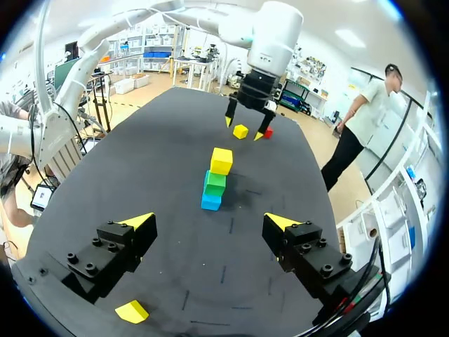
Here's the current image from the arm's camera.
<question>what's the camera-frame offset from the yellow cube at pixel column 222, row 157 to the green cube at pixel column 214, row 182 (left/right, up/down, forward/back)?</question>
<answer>1.2 cm to the left, 3.9 cm down, 0.2 cm forward</answer>
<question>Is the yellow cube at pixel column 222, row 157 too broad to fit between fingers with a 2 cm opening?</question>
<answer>yes</answer>
